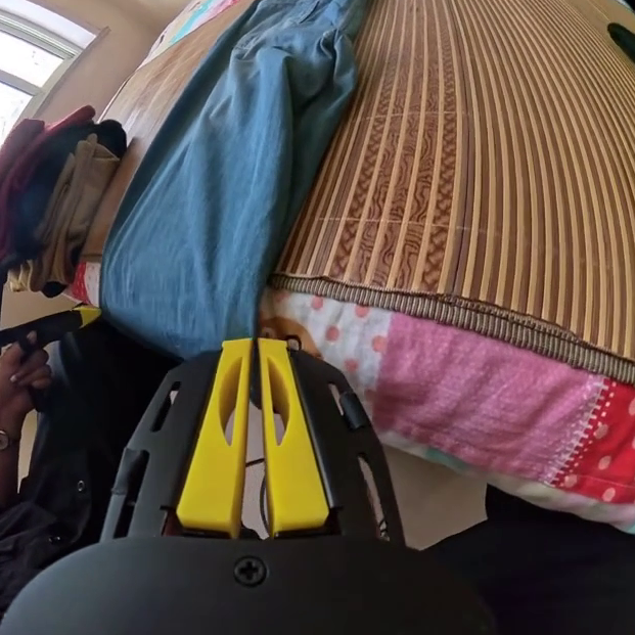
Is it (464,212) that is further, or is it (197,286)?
(197,286)

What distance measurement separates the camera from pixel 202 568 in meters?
0.04

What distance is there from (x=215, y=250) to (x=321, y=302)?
0.308 feet

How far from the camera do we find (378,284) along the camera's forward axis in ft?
0.49

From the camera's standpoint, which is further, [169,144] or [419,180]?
[169,144]

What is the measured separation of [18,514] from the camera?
14.6 centimetres

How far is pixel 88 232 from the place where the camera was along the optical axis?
0.38m

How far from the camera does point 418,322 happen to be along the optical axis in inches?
5.43

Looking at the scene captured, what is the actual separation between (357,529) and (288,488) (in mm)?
19

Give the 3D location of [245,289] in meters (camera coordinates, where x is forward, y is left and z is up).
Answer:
(0.175, 0.044, 0.018)

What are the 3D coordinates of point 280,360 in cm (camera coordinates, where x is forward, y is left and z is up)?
(10.7, 1.4, -1.6)

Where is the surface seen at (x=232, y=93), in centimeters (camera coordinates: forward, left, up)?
(25.1, 7.5, 24.5)

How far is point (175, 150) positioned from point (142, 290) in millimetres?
179

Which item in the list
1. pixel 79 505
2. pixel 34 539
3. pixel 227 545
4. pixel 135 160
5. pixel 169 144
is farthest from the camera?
pixel 135 160

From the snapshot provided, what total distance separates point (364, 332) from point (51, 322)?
0.33m

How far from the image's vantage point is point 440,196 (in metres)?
0.15

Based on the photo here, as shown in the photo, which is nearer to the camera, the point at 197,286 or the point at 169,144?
the point at 197,286

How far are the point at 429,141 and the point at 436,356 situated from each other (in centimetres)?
13.3

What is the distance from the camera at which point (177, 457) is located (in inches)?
2.41

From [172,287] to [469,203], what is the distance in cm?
22.2

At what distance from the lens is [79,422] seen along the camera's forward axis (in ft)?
0.86

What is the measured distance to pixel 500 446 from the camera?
12.2 cm

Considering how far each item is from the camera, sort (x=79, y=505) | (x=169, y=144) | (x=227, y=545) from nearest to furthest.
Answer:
(x=227, y=545), (x=79, y=505), (x=169, y=144)
